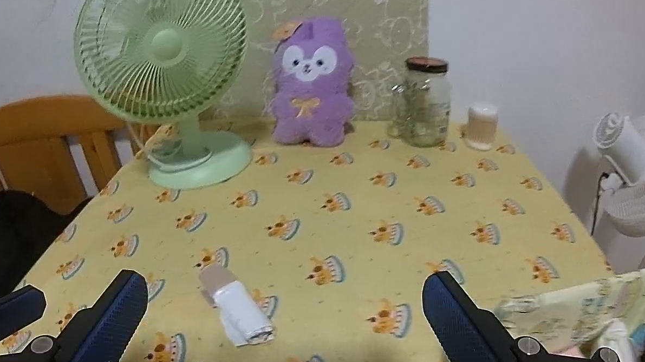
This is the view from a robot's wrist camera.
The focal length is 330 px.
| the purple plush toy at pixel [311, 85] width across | 124 millimeters. |
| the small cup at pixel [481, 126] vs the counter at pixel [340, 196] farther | The small cup. |
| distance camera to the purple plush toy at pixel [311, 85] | 514 millimeters. |
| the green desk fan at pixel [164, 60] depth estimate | 339 millimeters. |
